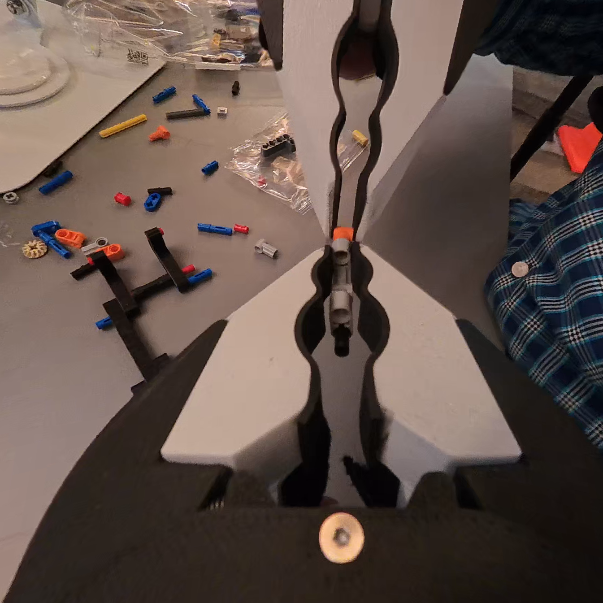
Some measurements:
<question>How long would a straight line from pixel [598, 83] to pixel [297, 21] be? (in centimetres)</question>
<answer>around 226.3 cm</answer>
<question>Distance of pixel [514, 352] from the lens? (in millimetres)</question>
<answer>around 220 mm</answer>
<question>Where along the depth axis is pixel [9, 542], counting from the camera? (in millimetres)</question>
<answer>around 185 mm</answer>
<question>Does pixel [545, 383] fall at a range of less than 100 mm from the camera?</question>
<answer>no</answer>
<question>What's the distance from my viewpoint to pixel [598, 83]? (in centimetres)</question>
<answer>around 155.5 cm</answer>
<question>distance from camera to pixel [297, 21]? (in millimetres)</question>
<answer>around 122 mm</answer>
